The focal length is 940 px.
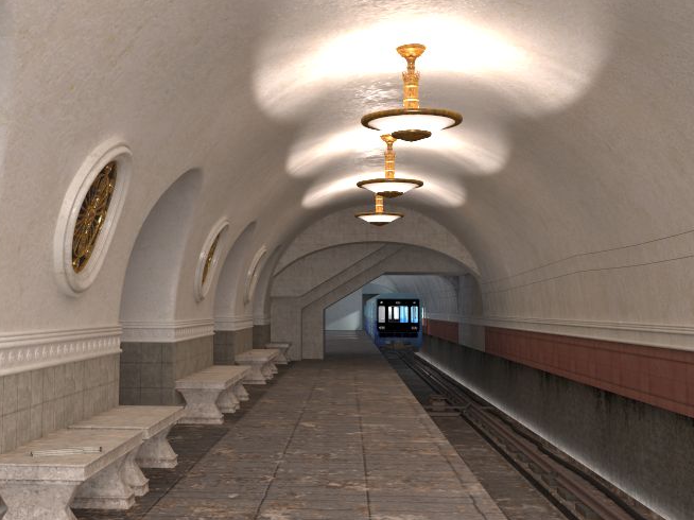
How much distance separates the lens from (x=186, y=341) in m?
12.0

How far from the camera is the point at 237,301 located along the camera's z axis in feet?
57.3

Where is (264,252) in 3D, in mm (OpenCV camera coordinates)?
(-1666, -162, 18957)

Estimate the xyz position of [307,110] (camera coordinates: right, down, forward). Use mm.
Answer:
(-478, -1787, 11224)

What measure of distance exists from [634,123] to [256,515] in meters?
5.30

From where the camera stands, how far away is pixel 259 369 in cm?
1725

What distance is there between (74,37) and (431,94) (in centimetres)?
695

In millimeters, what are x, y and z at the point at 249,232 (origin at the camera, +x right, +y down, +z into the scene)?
(-1711, -477, 16483)

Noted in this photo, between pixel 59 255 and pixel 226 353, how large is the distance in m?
10.9

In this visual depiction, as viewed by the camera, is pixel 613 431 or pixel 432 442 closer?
pixel 432 442

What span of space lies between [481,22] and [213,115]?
8.50 feet

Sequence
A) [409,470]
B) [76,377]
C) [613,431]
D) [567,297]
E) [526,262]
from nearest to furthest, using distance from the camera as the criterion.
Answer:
[76,377], [409,470], [613,431], [567,297], [526,262]

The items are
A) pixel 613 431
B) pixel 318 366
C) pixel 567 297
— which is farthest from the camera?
pixel 318 366

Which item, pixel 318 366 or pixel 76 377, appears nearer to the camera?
pixel 76 377

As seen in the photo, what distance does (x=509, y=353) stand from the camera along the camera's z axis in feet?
68.3

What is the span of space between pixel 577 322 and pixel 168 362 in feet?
21.7

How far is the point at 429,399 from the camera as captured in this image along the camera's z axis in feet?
80.7

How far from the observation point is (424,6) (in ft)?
26.9

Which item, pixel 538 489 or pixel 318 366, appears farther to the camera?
pixel 318 366

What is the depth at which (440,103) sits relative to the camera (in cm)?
1193

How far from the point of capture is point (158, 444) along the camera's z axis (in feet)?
26.8

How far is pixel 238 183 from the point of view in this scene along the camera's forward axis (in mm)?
12189

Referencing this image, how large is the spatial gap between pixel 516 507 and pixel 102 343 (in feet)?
21.7
